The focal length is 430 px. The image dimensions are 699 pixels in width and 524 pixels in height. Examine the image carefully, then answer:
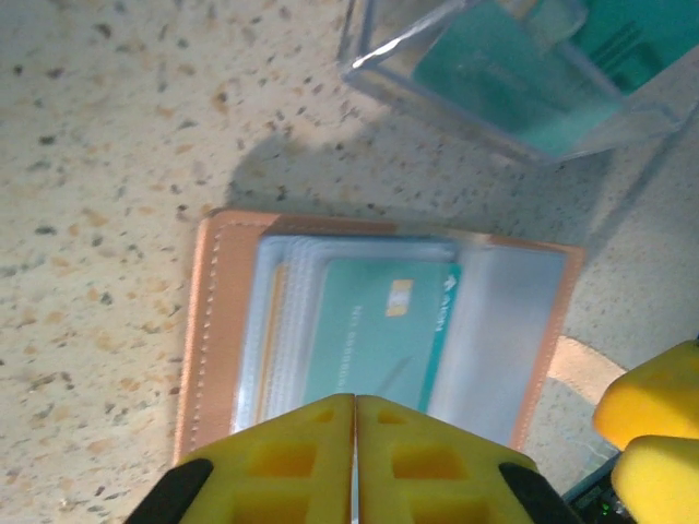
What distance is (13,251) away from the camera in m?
0.074

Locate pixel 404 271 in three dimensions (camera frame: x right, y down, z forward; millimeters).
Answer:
(15, 3, 117)

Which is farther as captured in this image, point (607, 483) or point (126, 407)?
point (607, 483)

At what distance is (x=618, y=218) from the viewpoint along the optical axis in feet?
0.804

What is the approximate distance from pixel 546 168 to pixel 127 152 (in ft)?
0.527

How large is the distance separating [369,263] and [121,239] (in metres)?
0.056

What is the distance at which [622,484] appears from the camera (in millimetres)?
91

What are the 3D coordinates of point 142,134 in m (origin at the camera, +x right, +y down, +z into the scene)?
(-0.040, -0.024, 0.081)

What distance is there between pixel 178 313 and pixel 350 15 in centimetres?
8.1

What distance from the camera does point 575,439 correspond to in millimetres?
309

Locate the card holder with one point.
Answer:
(206, 329)

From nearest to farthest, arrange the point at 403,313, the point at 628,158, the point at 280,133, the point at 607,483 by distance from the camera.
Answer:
the point at 280,133 < the point at 403,313 < the point at 628,158 < the point at 607,483

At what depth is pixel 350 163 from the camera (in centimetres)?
11.4

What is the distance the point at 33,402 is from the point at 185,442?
33 millimetres

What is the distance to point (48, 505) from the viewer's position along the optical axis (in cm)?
8.9

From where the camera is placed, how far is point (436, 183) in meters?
0.138

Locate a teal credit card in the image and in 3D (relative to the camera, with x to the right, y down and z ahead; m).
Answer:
(372,333), at (0.006, 0.020, 0.116)

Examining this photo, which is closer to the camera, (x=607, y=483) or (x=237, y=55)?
(x=237, y=55)

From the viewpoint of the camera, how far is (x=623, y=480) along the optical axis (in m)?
0.091
